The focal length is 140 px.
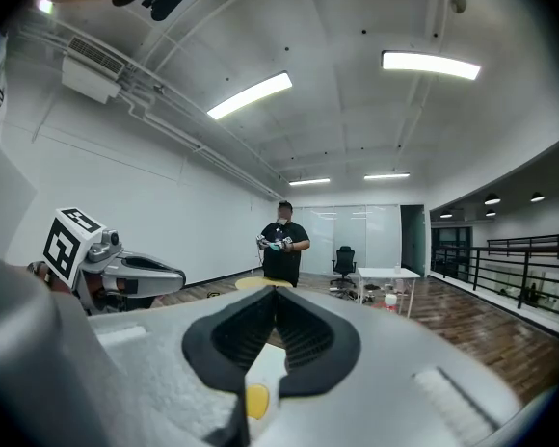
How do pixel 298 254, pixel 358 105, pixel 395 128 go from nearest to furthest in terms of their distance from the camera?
1. pixel 298 254
2. pixel 358 105
3. pixel 395 128

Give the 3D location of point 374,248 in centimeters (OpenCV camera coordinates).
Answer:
(300.4, 79.8, 413.3)

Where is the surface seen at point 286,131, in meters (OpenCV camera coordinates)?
(0.181, -2.193, 3.092)

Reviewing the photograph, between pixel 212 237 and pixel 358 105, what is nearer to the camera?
pixel 358 105

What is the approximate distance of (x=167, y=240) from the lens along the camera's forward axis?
223.9cm

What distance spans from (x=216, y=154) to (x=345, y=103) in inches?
106.71

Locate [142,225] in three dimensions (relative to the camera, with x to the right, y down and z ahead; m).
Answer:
(-2.239, 0.062, 1.836)

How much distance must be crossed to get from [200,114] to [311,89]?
2.11m

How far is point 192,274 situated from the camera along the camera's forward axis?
2.68 metres

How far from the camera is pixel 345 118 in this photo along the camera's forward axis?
250.3 centimetres

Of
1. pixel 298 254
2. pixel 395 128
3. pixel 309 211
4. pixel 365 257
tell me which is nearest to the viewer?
pixel 298 254

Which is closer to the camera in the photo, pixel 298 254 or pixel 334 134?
pixel 298 254

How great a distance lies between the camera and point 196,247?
279.4 cm

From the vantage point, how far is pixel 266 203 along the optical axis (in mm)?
5318

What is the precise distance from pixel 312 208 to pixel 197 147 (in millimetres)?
4032

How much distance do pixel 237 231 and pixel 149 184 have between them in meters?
2.46

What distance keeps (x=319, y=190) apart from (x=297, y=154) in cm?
159.3

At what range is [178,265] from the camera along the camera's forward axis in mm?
2421

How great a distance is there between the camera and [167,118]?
6.017 ft

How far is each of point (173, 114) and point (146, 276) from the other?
129.70 inches

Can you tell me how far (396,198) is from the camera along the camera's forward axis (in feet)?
12.95

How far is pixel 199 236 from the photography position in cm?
286.8

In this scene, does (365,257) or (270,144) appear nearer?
(270,144)
